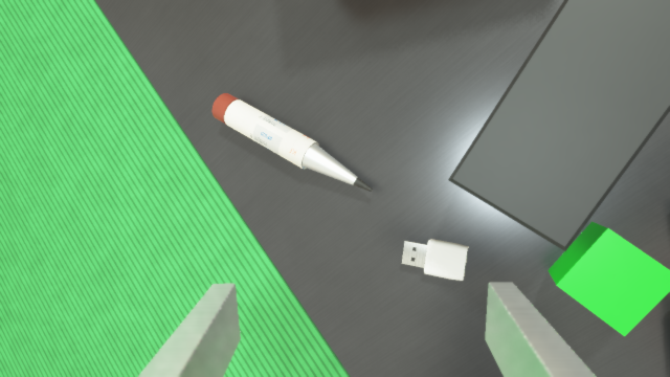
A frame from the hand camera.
Ranking the block seen at (574, 116) and the USB stick seen at (437, 258) by depth, the farther comes out as the USB stick.
As far as I can tell, the marker seen at (281, 139) is twenty-three centimetres from the camera.
Relative to the camera, the point at (284, 171) sits at a depth of twenty-five centimetres.
The depth at the point at (118, 112) is one hundred forty-five centimetres.
The point at (62, 111) is at a depth of one hundred fifty-five centimetres.
